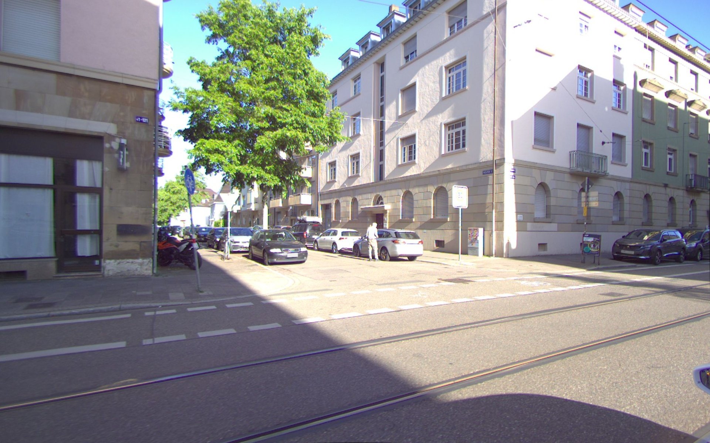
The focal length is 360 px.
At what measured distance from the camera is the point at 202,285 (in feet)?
28.7

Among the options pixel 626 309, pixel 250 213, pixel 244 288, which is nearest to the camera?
pixel 626 309

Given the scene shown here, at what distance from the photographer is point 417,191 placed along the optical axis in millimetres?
23302

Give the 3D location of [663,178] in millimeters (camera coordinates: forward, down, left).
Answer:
(26902, -3259, -22576)

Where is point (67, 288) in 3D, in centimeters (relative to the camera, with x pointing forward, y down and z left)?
(793, 135, 631)

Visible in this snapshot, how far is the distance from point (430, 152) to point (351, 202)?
1065 cm

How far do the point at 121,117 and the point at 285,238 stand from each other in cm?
716

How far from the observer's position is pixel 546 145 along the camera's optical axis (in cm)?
1951

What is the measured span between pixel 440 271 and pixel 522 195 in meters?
9.31

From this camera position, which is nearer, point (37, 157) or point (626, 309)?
point (626, 309)

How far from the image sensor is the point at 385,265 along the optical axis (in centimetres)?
1329

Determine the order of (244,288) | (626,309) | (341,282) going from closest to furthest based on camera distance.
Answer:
(626,309) < (244,288) < (341,282)

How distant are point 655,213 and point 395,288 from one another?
27104 millimetres

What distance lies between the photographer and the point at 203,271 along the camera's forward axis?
1117cm

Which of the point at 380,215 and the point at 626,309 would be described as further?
the point at 380,215

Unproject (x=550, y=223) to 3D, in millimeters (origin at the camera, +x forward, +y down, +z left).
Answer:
(19781, -7, -10441)

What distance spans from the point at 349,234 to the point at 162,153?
1031cm

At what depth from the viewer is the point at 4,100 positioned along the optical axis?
8708 millimetres

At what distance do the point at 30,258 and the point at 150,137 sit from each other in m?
4.15

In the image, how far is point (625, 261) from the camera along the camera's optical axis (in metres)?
16.4

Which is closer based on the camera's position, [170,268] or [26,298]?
[26,298]

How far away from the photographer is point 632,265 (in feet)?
47.5

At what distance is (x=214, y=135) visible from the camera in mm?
17834
